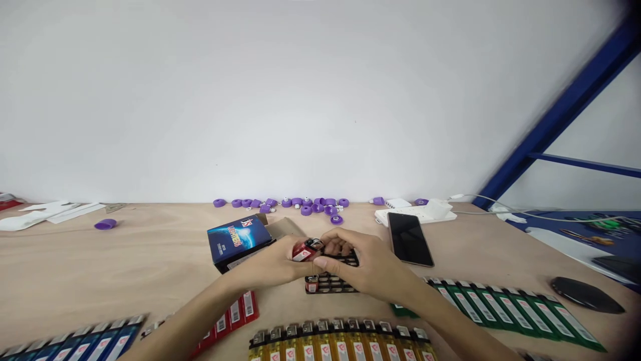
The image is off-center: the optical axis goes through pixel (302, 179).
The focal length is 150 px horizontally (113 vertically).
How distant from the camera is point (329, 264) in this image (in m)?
0.190

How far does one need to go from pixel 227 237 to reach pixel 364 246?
0.300 meters

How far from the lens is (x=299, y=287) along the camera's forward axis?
0.308 meters

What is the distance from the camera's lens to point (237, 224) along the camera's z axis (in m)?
0.394

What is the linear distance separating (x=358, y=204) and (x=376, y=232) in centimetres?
16.6

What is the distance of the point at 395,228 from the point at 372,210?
1.029 m

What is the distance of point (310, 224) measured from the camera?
18.94 inches

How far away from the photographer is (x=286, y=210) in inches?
21.86

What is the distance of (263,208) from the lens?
533 mm

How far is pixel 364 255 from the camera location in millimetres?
189

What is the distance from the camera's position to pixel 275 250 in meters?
0.213

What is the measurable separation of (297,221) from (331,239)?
27.0cm

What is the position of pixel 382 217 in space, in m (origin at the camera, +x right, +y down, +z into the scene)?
(0.244, 0.155, 0.474)

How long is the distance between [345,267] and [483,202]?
711mm

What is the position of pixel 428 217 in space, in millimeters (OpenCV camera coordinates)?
(382, 155, 471)

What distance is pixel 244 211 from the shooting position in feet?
1.875

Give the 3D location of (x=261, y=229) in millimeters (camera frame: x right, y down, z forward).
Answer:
(-102, 161, 375)
